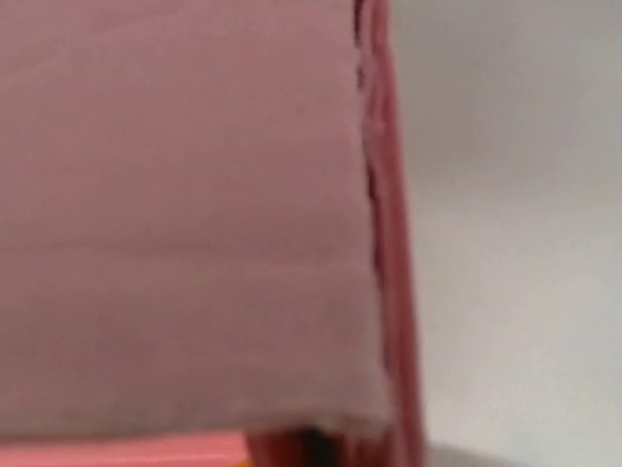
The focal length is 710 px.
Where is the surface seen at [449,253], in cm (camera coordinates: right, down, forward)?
(2.6, 0.4, 13.4)

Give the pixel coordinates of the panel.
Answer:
(56, 164)

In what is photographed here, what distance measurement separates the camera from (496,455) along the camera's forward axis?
152mm

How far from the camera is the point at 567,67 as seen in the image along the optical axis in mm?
124

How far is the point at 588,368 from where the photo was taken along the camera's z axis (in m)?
0.147

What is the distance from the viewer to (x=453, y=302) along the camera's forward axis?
0.138 meters

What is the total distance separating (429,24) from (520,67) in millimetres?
18

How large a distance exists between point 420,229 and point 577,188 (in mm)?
31

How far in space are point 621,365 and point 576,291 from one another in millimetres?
22

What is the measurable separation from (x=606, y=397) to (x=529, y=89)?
0.070 m

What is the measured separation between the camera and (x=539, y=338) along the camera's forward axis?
143mm

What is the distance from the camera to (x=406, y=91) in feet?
0.402

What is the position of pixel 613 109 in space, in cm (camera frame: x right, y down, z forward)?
(5.5, -2.3, 12.8)

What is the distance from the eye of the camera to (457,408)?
14.7cm

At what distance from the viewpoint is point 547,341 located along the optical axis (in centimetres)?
14.4
